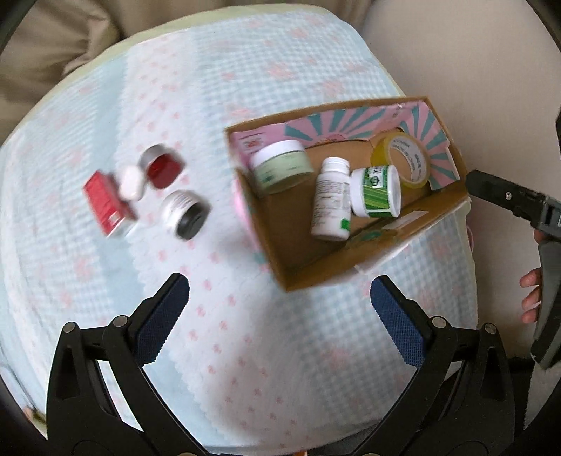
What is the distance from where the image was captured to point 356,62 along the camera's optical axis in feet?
1.331

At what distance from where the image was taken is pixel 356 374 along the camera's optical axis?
27.2 centimetres

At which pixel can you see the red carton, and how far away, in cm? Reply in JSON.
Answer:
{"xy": [107, 202], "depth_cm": 24.8}

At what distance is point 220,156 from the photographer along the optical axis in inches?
12.99

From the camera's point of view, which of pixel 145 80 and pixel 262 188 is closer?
pixel 262 188

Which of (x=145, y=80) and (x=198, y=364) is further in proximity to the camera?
(x=145, y=80)

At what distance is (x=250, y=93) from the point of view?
1.181 feet

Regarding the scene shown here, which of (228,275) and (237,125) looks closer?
(237,125)

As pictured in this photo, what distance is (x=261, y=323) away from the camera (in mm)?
288

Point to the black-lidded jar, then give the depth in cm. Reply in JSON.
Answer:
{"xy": [186, 214], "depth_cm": 24.9}

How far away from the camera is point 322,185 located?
0.900 ft

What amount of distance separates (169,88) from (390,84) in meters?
0.492

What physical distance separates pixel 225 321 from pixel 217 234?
0.427ft

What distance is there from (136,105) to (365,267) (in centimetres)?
50.3

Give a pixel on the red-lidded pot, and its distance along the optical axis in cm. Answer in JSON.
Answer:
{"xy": [162, 168], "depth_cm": 28.2}

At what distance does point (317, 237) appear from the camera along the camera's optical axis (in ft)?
0.894

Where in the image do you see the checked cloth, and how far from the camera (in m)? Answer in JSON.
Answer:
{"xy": [267, 351], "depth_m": 0.278}

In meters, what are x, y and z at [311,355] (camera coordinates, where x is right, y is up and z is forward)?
(0.049, -0.205, 0.279)

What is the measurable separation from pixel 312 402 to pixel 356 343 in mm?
130

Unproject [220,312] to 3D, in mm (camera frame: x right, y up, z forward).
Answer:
(-85, -135, 285)

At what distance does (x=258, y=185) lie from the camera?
259mm
